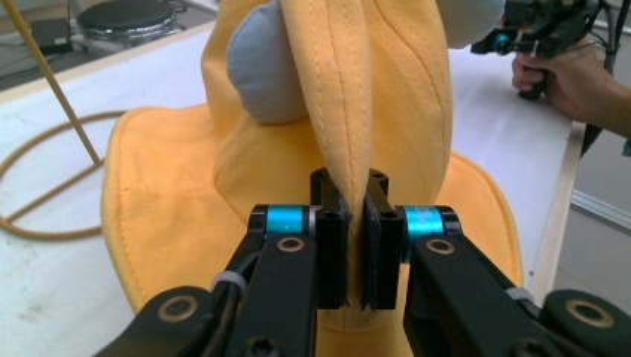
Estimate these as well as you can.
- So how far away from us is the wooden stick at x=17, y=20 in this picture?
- 197 mm
